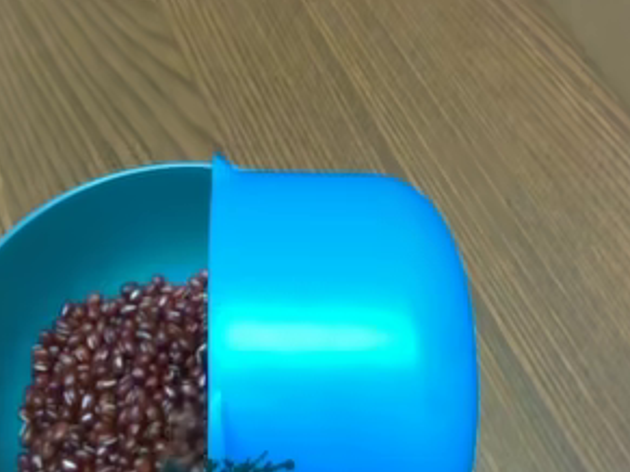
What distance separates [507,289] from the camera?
0.382m

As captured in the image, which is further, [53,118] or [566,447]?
[53,118]

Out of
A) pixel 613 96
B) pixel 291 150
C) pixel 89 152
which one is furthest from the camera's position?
pixel 613 96

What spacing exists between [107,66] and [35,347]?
0.201 m

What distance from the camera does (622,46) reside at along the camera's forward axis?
0.458m

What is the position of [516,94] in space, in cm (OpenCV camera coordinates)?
(12.2, -8.7, 45.2)

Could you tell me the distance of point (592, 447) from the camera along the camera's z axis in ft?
1.143

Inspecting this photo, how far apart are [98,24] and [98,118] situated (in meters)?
0.070

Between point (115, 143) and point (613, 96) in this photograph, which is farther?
point (613, 96)

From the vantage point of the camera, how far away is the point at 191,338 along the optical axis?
27.0 cm

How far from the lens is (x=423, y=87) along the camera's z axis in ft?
1.443

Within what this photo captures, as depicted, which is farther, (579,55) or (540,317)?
(579,55)

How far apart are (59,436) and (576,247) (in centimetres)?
29.2

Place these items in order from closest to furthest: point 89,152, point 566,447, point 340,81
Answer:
point 566,447 → point 89,152 → point 340,81

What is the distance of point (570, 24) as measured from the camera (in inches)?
19.21

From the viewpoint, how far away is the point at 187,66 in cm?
41.0

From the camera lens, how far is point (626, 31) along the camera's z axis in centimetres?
45.3

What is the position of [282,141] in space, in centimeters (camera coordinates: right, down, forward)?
(-1.9, -5.3, 39.8)

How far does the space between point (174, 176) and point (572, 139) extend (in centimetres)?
28.0

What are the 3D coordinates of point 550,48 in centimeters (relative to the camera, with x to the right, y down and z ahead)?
(15.1, -12.1, 47.9)

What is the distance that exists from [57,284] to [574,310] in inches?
10.44

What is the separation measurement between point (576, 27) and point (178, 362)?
14.26 inches

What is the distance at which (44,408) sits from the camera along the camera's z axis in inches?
9.73
